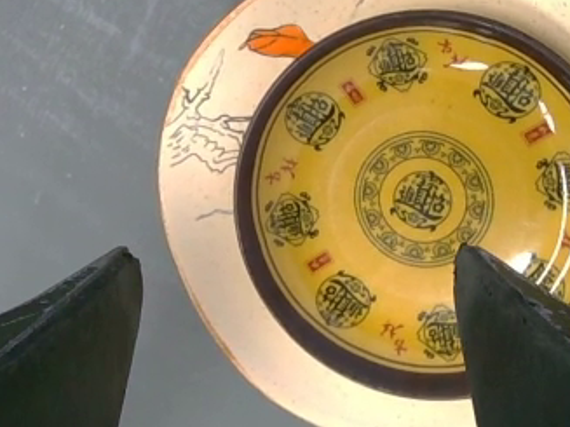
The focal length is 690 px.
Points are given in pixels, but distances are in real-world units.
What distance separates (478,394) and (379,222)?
0.15 metres

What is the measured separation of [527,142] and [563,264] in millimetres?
48

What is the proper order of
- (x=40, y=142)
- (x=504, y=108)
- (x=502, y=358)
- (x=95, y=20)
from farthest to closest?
(x=40, y=142) > (x=95, y=20) > (x=504, y=108) > (x=502, y=358)

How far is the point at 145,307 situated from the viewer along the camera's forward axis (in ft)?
1.16

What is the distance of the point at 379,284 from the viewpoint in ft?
0.94

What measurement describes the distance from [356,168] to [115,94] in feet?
0.42

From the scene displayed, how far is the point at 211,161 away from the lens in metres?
0.29

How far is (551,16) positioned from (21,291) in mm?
296

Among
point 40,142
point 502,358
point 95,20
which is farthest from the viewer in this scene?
point 40,142

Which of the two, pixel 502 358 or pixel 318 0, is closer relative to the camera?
pixel 502 358

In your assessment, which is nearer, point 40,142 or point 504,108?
point 504,108

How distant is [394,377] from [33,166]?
0.686 ft

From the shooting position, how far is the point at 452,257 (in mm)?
273

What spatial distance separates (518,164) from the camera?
0.26 meters

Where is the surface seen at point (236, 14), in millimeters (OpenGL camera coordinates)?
(-19, 78, -265)

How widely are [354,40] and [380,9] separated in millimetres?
16

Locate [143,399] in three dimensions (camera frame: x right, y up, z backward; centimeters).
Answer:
(-7.3, -9.7, -36.5)

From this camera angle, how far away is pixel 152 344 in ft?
1.17

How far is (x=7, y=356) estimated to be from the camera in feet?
0.29

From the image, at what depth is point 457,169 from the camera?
26.4 centimetres

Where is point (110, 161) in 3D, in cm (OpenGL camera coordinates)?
(-8.6, 2.6, -33.9)

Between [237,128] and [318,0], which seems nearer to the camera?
[318,0]

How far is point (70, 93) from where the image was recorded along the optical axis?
1.109ft
